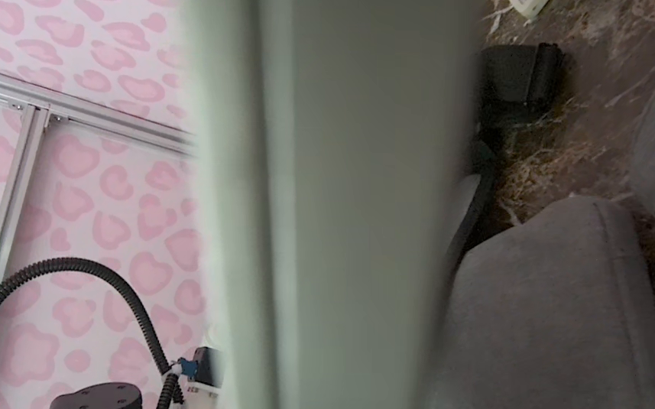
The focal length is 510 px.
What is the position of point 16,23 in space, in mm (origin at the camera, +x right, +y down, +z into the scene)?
(-435, -233, 727)

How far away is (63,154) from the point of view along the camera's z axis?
2.877 ft

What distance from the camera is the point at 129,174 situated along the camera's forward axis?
917mm

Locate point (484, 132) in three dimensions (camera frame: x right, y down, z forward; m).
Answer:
(0.118, -0.049, 0.398)

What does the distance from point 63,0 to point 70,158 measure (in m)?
0.282

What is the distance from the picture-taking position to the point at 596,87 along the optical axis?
1.080 ft

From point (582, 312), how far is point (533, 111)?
0.466ft

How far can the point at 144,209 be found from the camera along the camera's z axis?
91.3 centimetres

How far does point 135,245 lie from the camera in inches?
35.01

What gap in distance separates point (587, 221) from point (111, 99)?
0.796m

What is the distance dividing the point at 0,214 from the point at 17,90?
19.3cm

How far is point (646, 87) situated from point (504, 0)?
166mm

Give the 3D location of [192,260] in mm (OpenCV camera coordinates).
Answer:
(-247, 97, 925)

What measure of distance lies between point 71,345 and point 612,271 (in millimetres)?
796

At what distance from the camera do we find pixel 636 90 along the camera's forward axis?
30.4 cm

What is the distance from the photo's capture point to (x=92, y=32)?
2.393 feet

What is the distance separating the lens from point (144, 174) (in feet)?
3.048

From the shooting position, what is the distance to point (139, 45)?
74.6 centimetres
